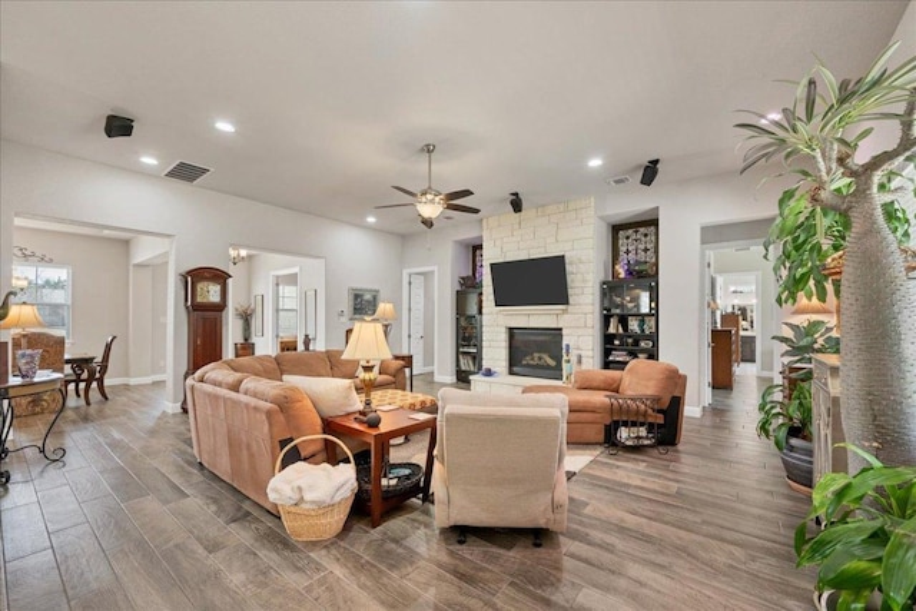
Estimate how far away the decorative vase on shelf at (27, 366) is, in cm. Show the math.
Edges: (28, 349), (28, 379)
Real size ≈ 27.5 cm
Apparent size = 379 − 349 = 30 px
Focal length ≈ 400 px
Depth = focal length × real size ÷ apparent size = 400 × 27.5 ÷ 30 = 366.7 cm
